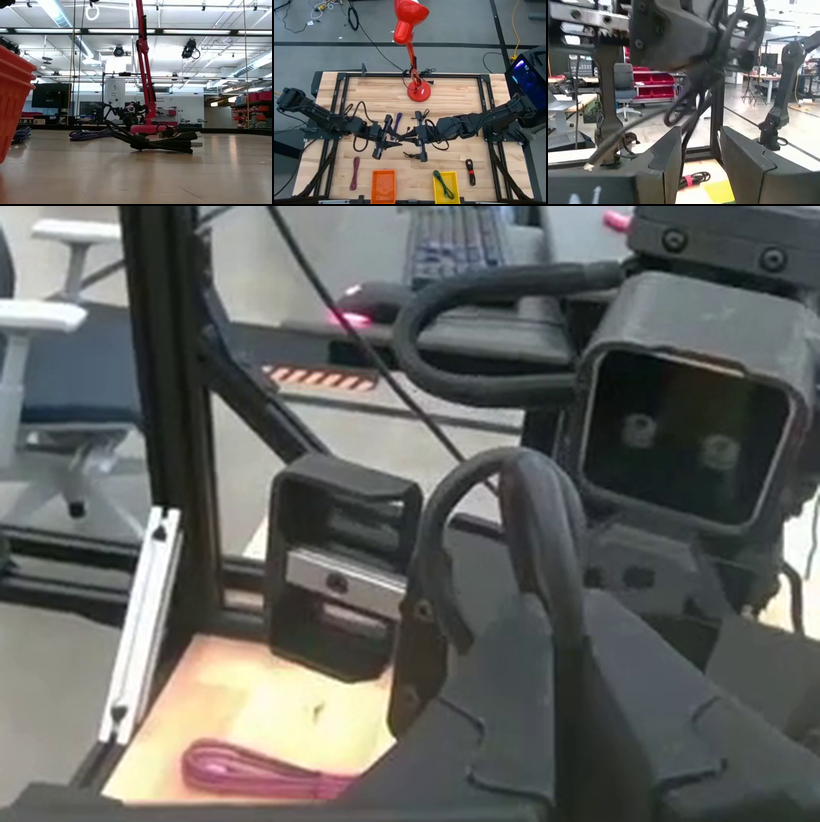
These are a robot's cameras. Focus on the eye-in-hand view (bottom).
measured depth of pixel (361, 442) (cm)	272.3
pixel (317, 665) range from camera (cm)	22.0
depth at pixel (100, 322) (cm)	206.0
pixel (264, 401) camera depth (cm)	52.5
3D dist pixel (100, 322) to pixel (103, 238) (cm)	21.5
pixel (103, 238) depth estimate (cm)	207.7
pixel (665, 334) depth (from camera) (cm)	17.3
